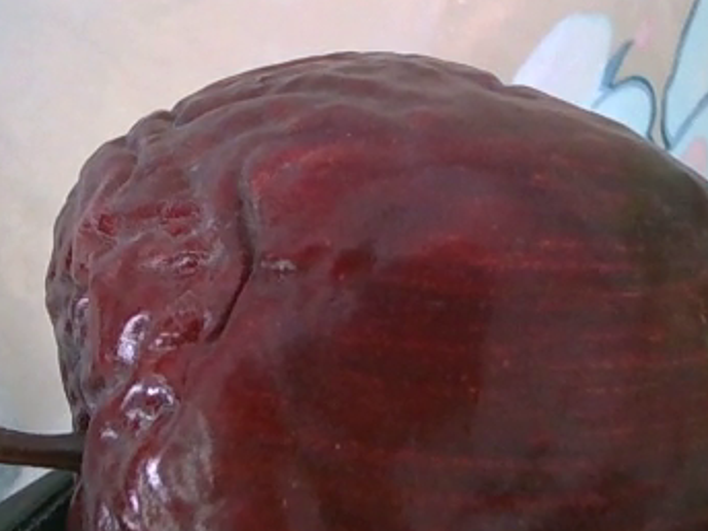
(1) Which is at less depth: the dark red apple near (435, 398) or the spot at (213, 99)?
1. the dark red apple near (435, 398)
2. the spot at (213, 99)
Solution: 1
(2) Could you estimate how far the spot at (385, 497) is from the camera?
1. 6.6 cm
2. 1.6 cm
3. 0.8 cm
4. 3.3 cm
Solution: 1
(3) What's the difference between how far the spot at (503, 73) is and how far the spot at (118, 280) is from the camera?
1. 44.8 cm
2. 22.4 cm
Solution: 2
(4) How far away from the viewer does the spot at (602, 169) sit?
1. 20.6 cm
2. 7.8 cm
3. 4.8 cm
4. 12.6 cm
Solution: 2
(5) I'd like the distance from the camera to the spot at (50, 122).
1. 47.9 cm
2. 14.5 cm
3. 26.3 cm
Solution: 1
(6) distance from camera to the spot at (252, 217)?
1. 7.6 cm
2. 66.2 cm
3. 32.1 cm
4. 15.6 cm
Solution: 1
